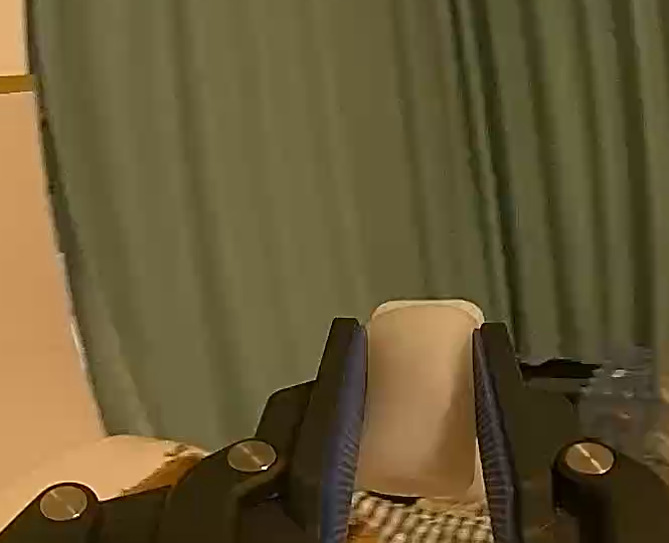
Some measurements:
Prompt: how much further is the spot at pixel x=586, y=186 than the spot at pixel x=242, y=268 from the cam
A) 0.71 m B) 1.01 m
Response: A

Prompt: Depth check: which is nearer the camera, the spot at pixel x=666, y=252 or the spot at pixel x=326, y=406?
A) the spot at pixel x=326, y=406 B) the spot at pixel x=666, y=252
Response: A

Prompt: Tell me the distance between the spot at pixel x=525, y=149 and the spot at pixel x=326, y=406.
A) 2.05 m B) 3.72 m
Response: A

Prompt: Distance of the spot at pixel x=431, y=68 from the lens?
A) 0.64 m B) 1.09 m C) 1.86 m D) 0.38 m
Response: C

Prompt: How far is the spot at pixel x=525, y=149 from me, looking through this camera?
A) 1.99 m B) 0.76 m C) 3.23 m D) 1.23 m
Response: A

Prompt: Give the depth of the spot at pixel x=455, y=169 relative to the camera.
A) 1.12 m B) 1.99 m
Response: B

